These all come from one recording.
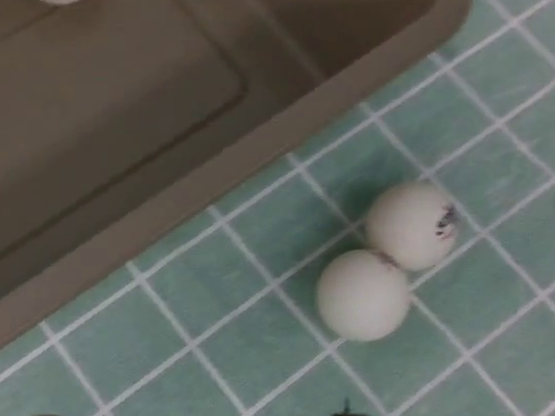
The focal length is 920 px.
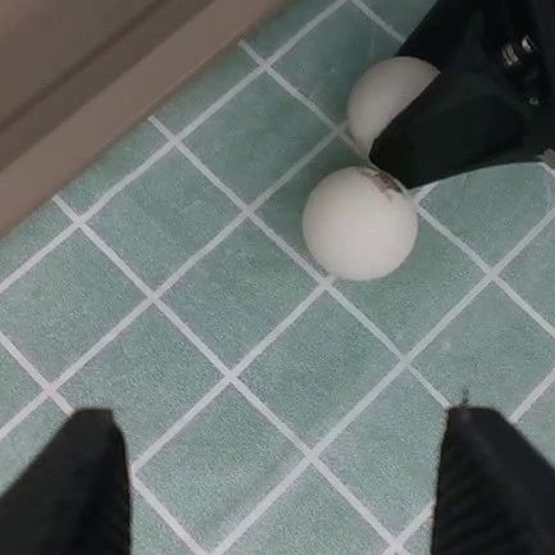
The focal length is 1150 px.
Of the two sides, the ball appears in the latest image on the right.
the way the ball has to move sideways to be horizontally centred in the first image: left.
